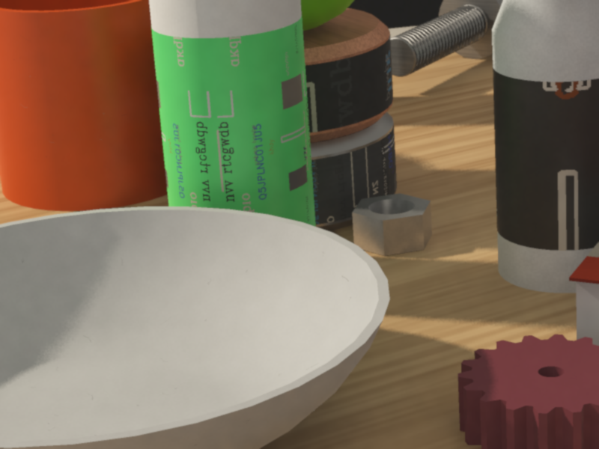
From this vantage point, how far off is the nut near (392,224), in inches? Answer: 22.5 inches
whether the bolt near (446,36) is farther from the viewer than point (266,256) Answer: yes
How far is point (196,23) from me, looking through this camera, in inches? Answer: 20.1 inches
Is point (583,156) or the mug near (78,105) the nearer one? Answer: point (583,156)
